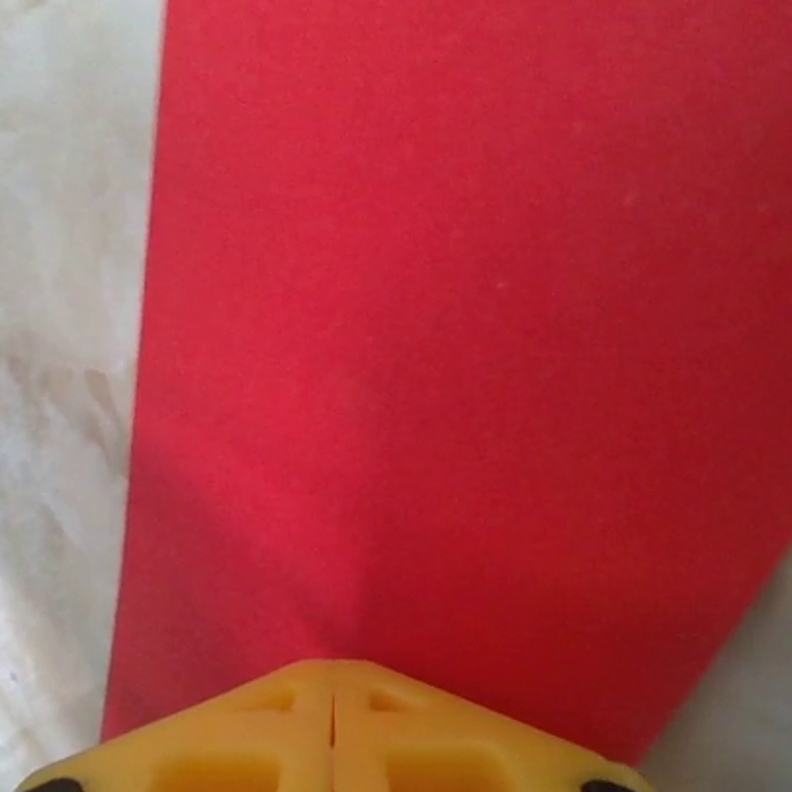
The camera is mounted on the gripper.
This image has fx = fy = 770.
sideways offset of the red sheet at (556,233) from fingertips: right: 2.1cm
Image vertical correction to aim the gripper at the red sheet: up
